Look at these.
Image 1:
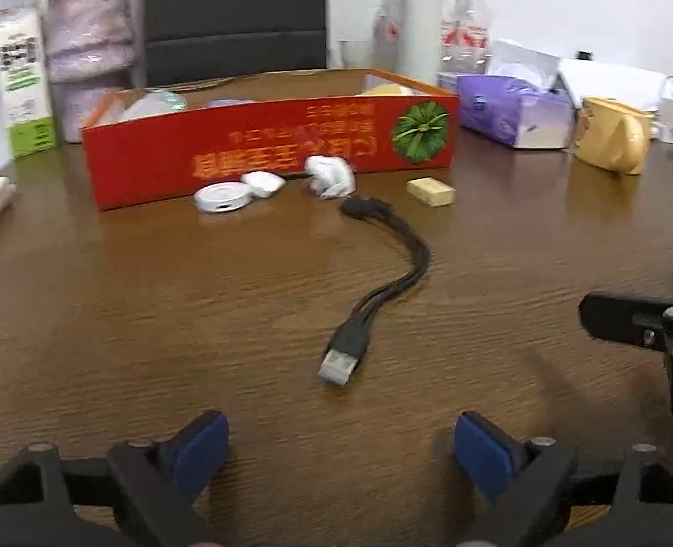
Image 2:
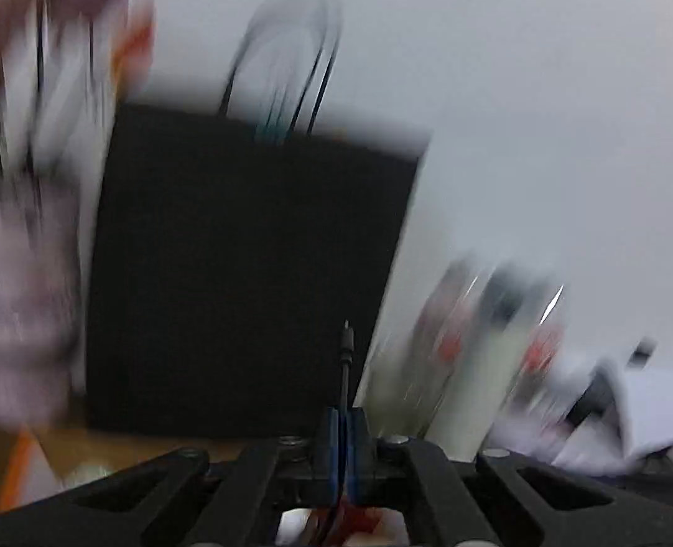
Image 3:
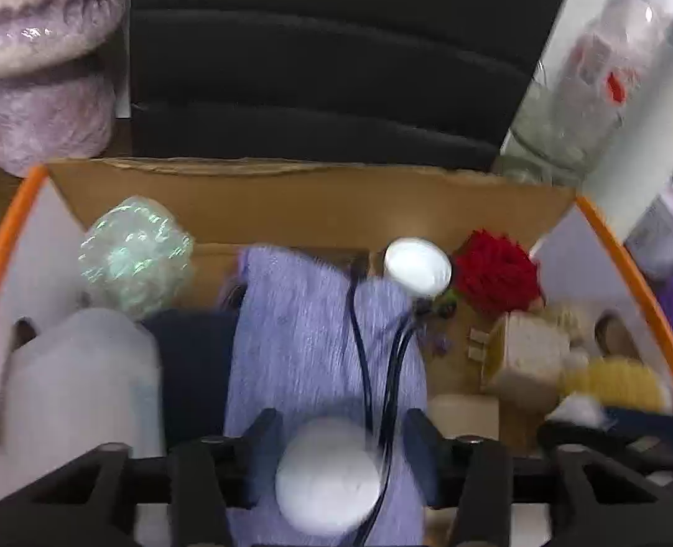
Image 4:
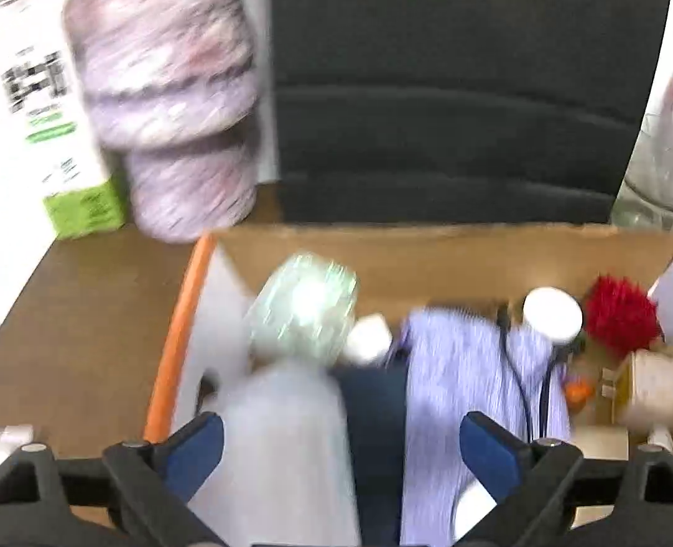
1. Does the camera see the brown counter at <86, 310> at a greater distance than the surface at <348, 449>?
yep
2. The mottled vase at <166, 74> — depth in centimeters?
25.9cm
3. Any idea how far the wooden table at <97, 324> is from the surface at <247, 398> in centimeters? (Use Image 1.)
10.0cm
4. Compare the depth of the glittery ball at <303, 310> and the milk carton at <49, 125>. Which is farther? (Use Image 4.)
the milk carton
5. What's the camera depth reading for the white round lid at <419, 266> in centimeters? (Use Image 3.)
27.0cm
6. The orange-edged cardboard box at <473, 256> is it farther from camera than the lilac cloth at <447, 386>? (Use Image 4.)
yep
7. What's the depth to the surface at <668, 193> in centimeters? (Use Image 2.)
57.5cm
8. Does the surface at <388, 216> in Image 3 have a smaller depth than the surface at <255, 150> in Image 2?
yep
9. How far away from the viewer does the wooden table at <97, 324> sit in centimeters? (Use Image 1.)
21.7cm
